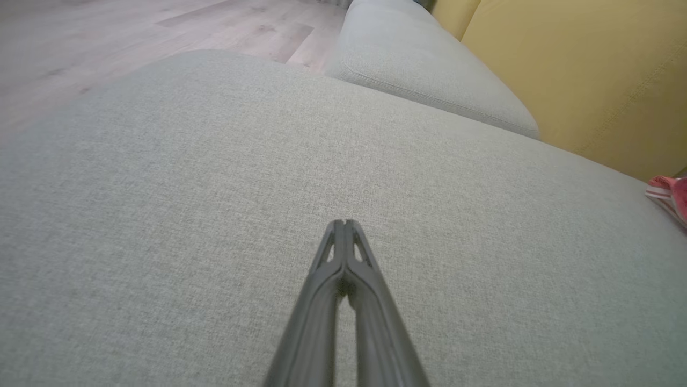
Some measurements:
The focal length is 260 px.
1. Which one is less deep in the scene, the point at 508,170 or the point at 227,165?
the point at 227,165
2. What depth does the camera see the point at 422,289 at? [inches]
7.0 inches
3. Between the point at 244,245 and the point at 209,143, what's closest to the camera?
the point at 244,245
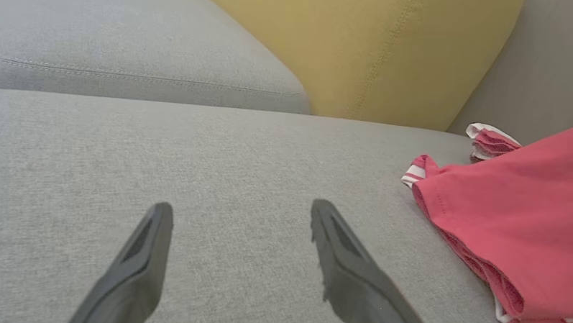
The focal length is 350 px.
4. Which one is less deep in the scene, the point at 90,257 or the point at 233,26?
the point at 90,257
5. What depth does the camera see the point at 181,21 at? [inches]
26.8 inches
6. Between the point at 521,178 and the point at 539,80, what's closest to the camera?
the point at 521,178
